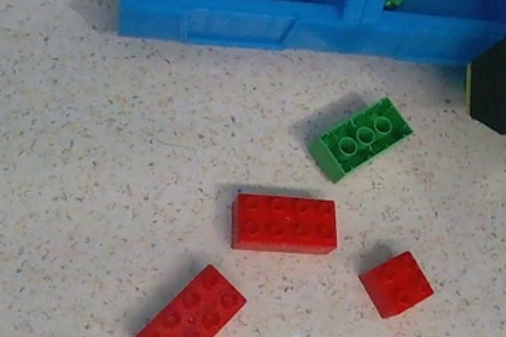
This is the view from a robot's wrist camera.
Pulling the green brick near (370, 132) toward the side edge of the photo it's closest to: left or right? -> right
With x counting up from the image's left edge, would assigning the green brick near (370, 132)'s x to the red lego near (269, 222) by mistake give an x that is too small or too large? -> too large
